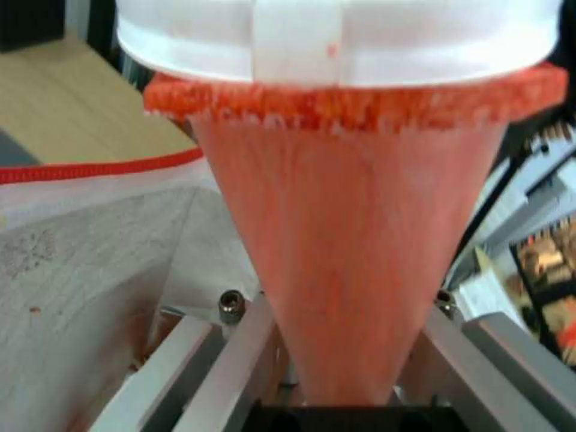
point (18, 153) camera depth:
40cm.
lens-to-point (121, 123) distance:
53cm.
depth of point (17, 62):
47cm.
depth reading for point (152, 128):
57cm.
depth of point (92, 35):
68cm.
estimated depth of point (101, 126):
50cm.
point (69, 66) depth value:
53cm.
point (17, 62) → point (92, 35) length:
25cm.
